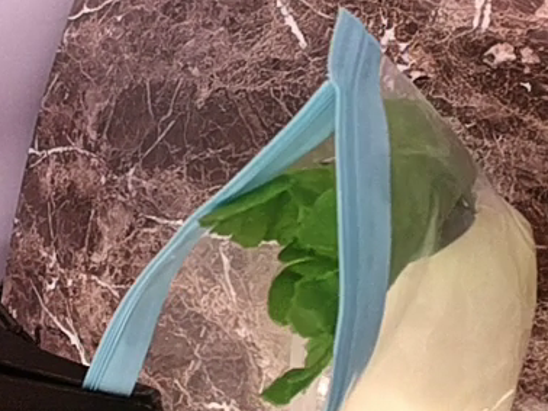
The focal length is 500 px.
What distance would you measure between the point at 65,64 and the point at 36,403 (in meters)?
0.485

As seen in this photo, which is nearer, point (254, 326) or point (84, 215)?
point (254, 326)

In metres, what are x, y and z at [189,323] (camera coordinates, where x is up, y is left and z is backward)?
(-0.080, 0.059, -0.333)

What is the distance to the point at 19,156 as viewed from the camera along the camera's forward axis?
1.814ft

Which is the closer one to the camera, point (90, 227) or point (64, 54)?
point (90, 227)

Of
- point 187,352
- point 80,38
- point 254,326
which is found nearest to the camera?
point 254,326

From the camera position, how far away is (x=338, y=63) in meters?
0.082

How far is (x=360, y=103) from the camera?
0.083 m

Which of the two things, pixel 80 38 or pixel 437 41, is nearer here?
pixel 437 41

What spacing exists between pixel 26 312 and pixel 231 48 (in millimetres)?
367

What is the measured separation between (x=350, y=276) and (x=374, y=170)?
0.73 inches

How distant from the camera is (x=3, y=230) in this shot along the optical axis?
560 millimetres

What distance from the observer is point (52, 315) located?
1.492 feet

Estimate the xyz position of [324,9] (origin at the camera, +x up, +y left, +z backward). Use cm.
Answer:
(12.4, -3.0, -29.7)

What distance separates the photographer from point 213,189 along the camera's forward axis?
0.333 metres

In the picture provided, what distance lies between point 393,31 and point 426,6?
2.4cm

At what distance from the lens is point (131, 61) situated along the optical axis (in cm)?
42.1

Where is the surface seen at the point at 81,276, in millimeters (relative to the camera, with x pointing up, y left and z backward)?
(-62, 175, -426)

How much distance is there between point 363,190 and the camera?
0.081 metres

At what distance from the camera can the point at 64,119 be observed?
487 millimetres

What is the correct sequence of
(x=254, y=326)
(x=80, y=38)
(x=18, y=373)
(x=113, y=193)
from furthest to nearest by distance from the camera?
(x=80, y=38) > (x=113, y=193) > (x=254, y=326) > (x=18, y=373)

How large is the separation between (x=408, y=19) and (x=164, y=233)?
22.3 centimetres

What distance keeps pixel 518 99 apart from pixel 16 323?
0.542 metres
